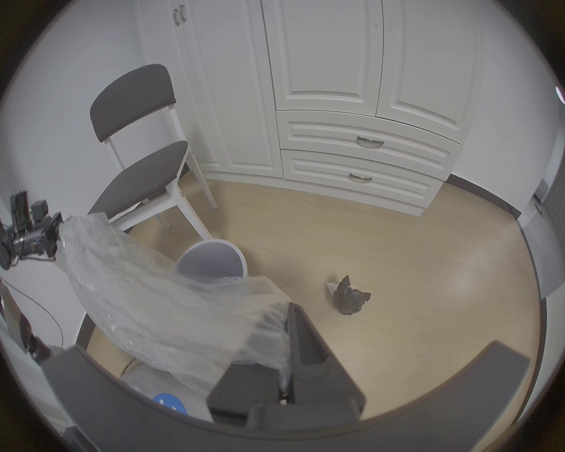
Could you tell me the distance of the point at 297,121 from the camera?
0.561 m

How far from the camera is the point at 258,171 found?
86.4 cm

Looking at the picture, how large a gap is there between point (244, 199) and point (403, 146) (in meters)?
0.839

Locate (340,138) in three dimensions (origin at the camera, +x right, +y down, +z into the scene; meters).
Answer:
(0.238, -0.363, 0.558)

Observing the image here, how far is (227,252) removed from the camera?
16.89 inches

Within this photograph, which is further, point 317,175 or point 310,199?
point 310,199

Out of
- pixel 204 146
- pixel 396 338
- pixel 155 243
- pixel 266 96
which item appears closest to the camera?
pixel 396 338

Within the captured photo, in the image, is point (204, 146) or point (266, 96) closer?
point (266, 96)

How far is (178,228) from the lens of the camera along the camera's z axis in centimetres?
79.7

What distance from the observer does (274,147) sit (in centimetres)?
70.8

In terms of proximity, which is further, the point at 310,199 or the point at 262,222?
the point at 310,199

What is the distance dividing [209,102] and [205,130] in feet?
0.589

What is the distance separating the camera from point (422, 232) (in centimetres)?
61.9

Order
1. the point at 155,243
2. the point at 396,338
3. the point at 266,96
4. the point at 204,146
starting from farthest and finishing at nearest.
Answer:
the point at 204,146, the point at 155,243, the point at 266,96, the point at 396,338

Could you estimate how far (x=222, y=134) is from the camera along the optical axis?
0.733 metres

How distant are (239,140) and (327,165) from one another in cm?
47.9

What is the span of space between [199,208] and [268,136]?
1.970ft

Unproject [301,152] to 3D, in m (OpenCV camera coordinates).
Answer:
(0.088, -0.351, 0.681)

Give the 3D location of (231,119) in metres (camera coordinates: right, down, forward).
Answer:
(-0.254, -0.534, 0.645)

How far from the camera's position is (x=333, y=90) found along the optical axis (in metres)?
0.424

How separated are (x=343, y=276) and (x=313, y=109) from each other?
662 mm

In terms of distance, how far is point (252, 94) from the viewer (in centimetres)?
52.0

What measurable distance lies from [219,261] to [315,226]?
0.449 meters
